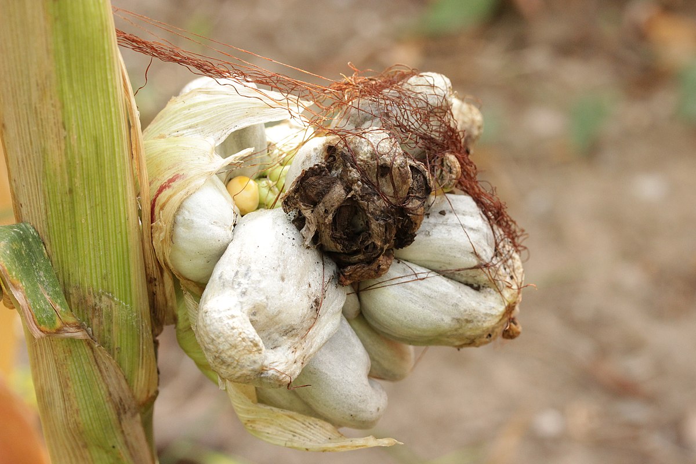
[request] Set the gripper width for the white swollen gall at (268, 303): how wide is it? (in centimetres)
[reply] 3.2
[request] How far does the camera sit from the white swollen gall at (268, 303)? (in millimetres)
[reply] 234
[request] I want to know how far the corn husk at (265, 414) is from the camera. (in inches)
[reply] 10.5
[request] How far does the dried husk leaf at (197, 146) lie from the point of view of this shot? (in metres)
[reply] 0.249
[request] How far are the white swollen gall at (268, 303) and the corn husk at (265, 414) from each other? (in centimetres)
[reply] 4.7
